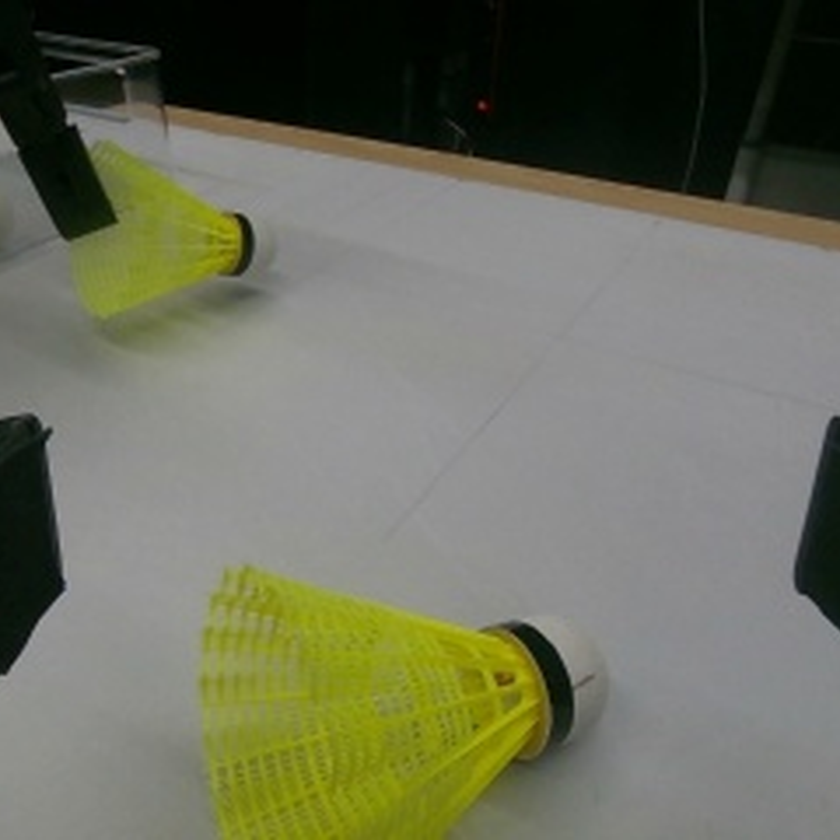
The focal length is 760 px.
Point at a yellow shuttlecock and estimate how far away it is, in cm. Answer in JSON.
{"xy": [372, 705], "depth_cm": 11.7}
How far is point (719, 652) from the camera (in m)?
0.185
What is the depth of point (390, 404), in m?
0.268
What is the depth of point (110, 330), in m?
0.311
